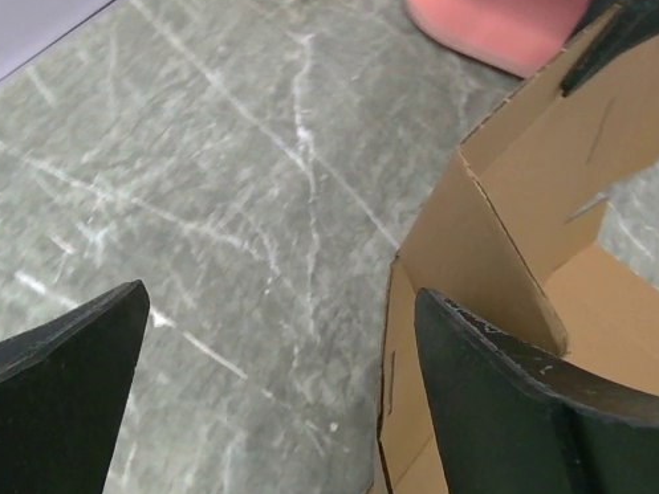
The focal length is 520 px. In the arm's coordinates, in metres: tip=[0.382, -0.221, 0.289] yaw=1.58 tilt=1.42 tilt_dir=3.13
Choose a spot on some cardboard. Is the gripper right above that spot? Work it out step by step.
Cardboard: pixel (617, 334)
Going straight down, the gripper lands at: (259, 450)
Gap right in the picture ≈ 0.312 m
Gap up in the picture ≈ 0.102 m
Picture right, in the arm's axes = (cos(yaw), sin(yaw)) = (cos(1.58), sin(1.58)) = (-0.009, 1.000)
Picture up, in the arm's axes = (-sin(yaw), cos(yaw)) = (-1.000, -0.009)
Move = gap right × picture right + gap up × picture up = 0.312 × (-0.009, 1.000) + 0.102 × (-1.000, -0.009) = (-0.105, 0.311) m
New position = tip + move = (0.382, -0.221) + (-0.105, 0.311) = (0.277, 0.090) m
Distance to move = √((-0.105)² + 0.311²) = 0.328 m
Lined up (within 0.02 m)? 0.328 ≥ 0.02, so no
